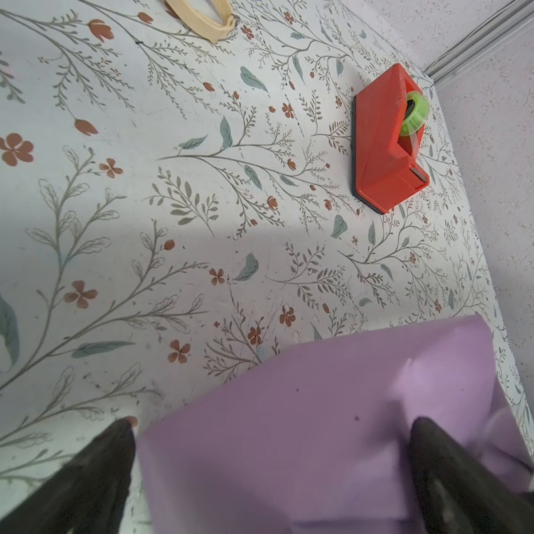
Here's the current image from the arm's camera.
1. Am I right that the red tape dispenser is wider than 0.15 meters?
nope
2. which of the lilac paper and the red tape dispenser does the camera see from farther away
the red tape dispenser
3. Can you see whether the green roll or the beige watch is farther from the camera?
the green roll
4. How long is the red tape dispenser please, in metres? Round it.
around 0.16 meters
